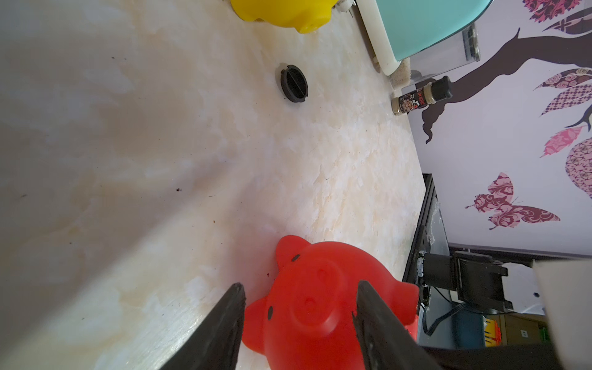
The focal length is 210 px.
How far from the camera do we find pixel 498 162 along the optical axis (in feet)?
1.830

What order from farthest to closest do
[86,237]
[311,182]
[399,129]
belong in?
[399,129]
[311,182]
[86,237]

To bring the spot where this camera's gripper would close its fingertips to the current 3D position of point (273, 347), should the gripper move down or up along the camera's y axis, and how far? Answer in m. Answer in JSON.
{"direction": "down", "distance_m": 0.045}

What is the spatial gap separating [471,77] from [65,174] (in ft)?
2.340

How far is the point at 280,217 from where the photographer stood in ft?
0.648

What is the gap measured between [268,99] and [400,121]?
0.409 meters

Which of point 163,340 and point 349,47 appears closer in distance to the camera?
point 163,340

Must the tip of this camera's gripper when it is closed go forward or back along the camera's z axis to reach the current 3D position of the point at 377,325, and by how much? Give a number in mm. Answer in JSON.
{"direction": "back", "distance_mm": 25}

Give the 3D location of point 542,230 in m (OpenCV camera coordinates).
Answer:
(0.677, 0.138, 0.573)

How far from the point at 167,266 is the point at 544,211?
85.0 cm

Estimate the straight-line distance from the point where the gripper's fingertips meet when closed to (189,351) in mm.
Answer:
48

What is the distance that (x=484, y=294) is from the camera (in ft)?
1.152

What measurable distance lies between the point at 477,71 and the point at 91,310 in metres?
0.727

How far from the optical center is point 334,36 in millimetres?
308

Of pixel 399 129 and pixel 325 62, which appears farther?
pixel 399 129

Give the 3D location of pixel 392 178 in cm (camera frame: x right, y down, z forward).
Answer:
(19.4, 0.3, 42.4)

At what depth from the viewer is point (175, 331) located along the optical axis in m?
0.128

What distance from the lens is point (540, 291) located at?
305 millimetres

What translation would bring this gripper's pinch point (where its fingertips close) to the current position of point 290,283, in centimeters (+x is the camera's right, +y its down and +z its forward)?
(-0.5, 1.5, 4.2)

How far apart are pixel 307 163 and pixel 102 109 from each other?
17.1cm

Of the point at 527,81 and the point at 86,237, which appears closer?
the point at 86,237

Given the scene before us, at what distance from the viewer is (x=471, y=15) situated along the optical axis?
0.311 metres

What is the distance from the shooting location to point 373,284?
0.436ft

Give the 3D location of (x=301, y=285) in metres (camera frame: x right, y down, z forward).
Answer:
(0.002, 0.065, 0.133)

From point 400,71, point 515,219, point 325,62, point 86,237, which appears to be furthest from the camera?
point 515,219

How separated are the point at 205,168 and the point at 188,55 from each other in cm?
7.7

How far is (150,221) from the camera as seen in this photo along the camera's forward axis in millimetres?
124
